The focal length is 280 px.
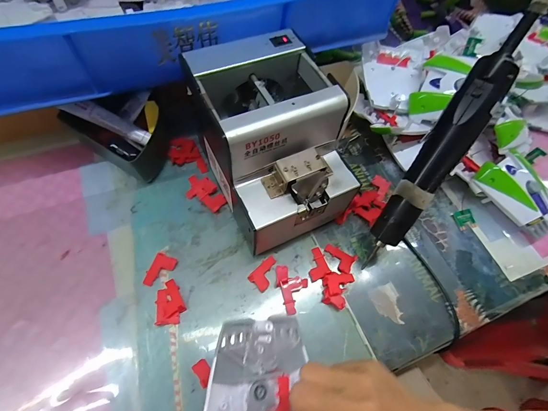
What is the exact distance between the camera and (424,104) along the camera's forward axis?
1.247 ft

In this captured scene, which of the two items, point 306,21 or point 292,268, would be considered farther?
point 306,21

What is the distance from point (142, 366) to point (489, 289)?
0.390m

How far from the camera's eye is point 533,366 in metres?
0.805

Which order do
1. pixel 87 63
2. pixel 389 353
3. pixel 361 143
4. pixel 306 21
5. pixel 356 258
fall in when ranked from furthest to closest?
pixel 306 21 > pixel 361 143 > pixel 356 258 > pixel 389 353 > pixel 87 63

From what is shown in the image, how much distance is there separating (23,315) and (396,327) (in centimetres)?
38.9

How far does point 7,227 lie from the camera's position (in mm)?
332

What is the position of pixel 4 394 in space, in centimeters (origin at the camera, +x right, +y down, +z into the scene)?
(-24.6, 17.3, 25.7)

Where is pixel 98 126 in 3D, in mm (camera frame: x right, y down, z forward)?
(-215, -97, 345)

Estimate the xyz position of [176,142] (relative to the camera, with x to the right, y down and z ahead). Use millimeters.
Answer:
(-137, -89, 396)

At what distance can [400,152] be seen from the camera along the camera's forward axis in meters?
0.401

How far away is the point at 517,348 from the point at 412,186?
85.6 cm

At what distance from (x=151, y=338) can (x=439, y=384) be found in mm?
1033

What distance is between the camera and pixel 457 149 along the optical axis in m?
0.271

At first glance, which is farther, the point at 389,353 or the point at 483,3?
the point at 483,3

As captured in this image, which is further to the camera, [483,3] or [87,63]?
[483,3]

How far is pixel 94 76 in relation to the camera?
275mm

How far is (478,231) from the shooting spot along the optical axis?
36.7 centimetres

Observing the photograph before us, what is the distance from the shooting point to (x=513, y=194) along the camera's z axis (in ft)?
1.149

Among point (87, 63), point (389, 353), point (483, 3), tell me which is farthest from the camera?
point (483, 3)

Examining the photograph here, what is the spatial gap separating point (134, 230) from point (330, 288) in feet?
0.783

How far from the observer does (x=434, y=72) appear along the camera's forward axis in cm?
38.0

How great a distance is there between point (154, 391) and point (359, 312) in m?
0.218
